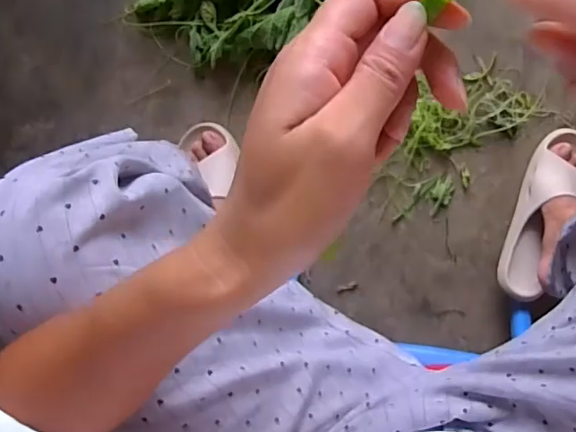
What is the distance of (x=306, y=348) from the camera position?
1.581 ft

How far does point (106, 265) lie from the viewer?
0.330 metres

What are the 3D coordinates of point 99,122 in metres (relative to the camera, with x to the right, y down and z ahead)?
(-0.308, -0.141, 0.847)

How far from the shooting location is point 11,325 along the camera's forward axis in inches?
12.74

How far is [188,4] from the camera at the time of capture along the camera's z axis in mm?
752

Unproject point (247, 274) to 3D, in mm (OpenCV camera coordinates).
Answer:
(-15, 22, 206)

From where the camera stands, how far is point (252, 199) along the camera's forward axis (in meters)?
0.195

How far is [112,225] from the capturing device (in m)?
0.348

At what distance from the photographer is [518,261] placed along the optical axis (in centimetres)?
71.1

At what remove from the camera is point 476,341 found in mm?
818

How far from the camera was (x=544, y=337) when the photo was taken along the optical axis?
1.348ft

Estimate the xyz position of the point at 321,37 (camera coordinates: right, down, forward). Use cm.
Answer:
(1.1, -6.4, 19.1)
